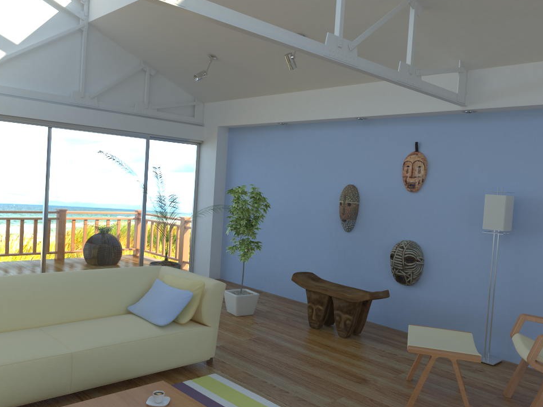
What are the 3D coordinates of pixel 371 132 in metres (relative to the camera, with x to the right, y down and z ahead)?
(1.09, -0.77, 5.50)

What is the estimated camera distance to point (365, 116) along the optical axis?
5318mm

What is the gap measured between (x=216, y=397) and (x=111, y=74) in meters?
4.60

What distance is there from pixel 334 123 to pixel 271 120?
2.91 ft

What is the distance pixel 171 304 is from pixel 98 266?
314 cm

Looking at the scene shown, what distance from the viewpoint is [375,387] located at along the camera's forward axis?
364 centimetres

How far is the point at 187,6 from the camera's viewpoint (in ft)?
8.03

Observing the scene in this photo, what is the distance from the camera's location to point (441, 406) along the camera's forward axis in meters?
3.38

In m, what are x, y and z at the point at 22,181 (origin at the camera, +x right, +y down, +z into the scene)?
(-2.85, -0.25, 5.70)

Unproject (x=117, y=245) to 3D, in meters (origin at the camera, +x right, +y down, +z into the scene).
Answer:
(-2.03, 0.55, 6.58)

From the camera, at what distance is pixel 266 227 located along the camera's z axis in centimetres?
665

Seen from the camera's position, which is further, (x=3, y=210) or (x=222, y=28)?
(x=3, y=210)

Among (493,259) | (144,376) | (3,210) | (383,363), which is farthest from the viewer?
(3,210)

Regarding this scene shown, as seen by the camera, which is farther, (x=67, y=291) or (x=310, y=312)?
(x=310, y=312)

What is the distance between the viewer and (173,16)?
529 centimetres

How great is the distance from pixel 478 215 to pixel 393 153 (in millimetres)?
1100

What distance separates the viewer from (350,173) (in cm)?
569

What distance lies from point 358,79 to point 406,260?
194 cm

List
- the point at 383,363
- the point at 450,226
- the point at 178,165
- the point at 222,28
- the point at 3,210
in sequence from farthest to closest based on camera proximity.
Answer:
the point at 178,165 → the point at 3,210 → the point at 222,28 → the point at 450,226 → the point at 383,363

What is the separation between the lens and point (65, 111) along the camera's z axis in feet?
19.4

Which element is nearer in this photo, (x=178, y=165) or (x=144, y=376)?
(x=144, y=376)

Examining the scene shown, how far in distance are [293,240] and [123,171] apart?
2398 mm

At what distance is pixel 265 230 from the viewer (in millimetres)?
6674
